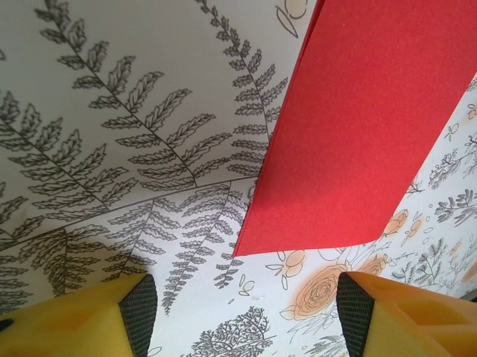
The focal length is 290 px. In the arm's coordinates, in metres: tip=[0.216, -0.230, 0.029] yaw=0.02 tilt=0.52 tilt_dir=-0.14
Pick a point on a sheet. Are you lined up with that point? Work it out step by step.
Sheet: at (365, 126)
Spot straight below the gripper: (223, 252)
Error right in the image ≈ 0.062 m
Error up in the image ≈ 0.037 m
Image right, in the arm's axes = (cos(yaw), sin(yaw)) = (cos(0.02), sin(0.02)) = (1.000, 0.020)
Image up, in the arm's axes = (-sin(yaw), cos(yaw)) = (-0.020, 1.000)
Move = error right × image right + error up × image up = 0.062 × (1.000, 0.020) + 0.037 × (-0.020, 1.000) = (0.061, 0.038) m
New position = tip + move = (0.216, -0.230) + (0.061, 0.038) = (0.277, -0.192) m
Distance to move = √(0.061² + 0.038²) = 0.072 m
Lined up (within 0.02 m)? 0.072 ≥ 0.02, so no
